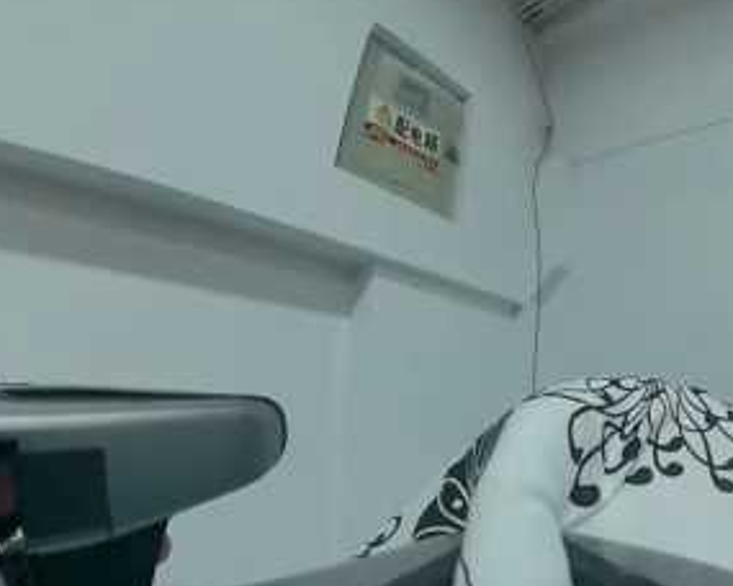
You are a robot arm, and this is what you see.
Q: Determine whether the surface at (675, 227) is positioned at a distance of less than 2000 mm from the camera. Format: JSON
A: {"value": true}
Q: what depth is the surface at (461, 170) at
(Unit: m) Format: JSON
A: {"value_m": 1.096}
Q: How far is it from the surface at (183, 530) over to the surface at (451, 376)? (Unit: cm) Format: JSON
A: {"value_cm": 74.1}
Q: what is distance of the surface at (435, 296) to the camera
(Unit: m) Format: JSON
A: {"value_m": 1.049}
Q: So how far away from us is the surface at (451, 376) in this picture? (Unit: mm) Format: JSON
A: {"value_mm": 1046}
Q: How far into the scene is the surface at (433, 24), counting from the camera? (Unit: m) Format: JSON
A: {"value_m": 1.087}
